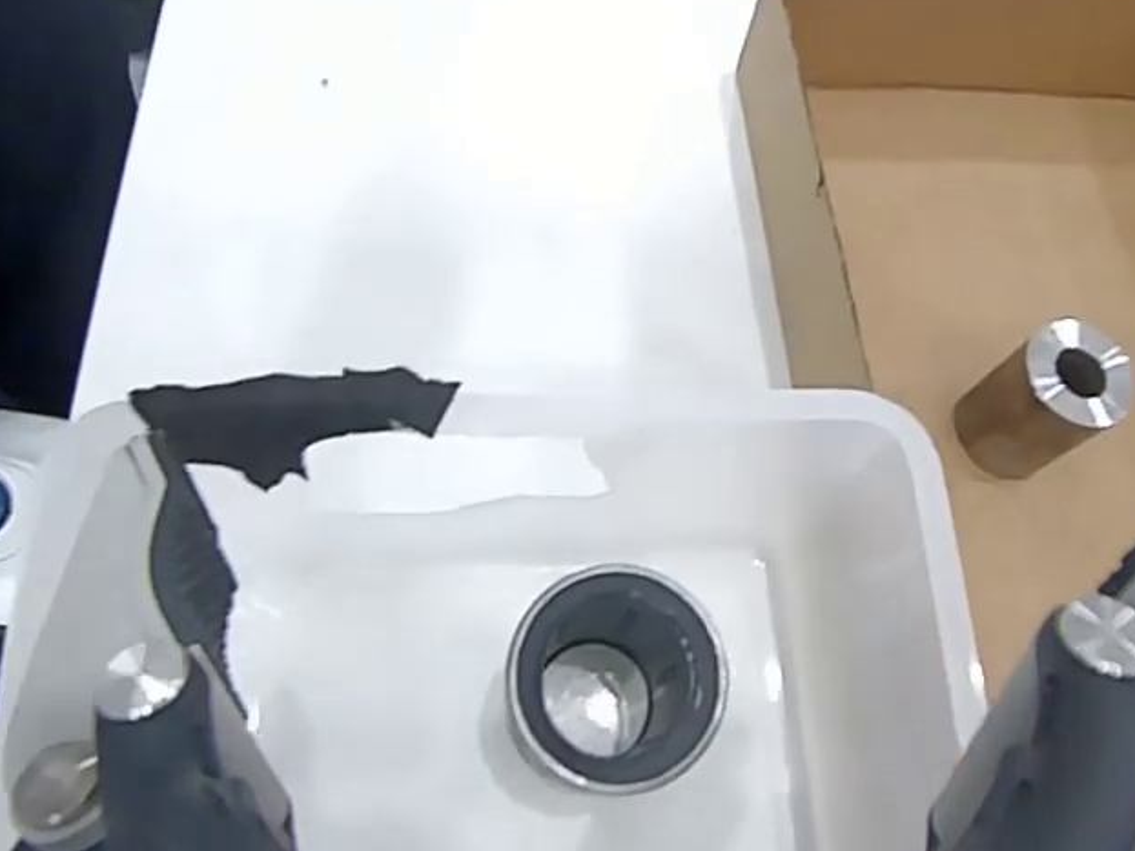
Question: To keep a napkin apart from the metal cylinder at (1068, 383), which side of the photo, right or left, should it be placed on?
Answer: left

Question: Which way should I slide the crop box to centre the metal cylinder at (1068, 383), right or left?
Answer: right

